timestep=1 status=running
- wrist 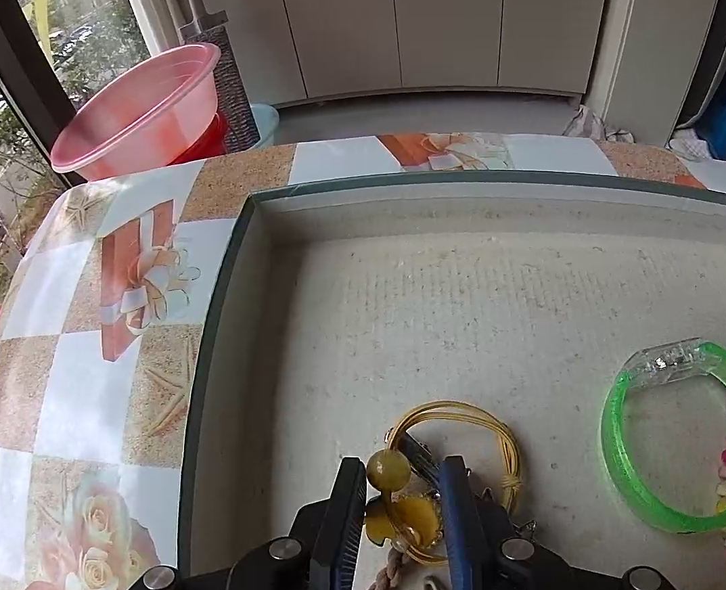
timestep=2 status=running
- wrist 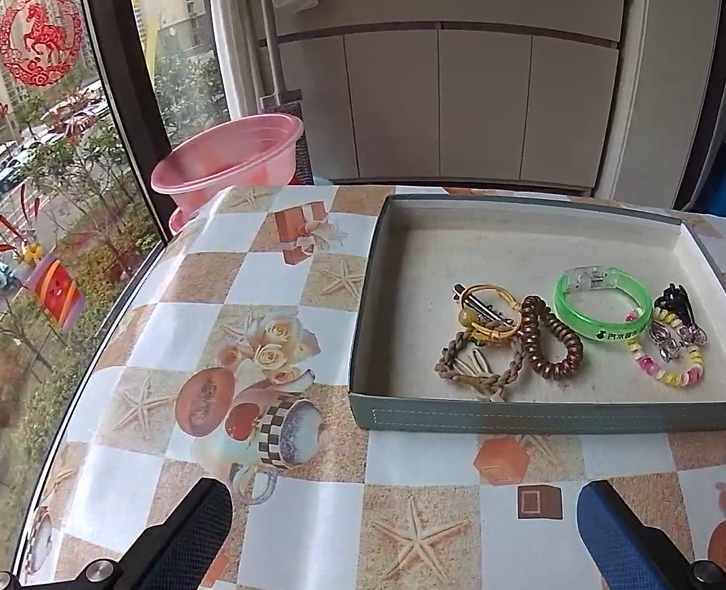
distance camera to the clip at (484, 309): 279 mm.
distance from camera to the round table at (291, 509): 202 mm.
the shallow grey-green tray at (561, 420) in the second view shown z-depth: 203 mm.
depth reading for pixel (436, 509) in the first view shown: 111 mm.
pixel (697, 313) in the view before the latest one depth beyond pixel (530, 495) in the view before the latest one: 27 mm.
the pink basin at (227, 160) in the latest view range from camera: 1116 mm.
